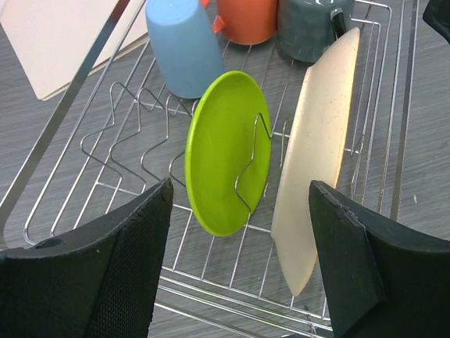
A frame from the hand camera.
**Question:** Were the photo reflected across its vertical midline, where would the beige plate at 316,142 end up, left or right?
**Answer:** Left.

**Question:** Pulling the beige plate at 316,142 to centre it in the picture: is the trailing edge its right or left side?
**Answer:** Right.

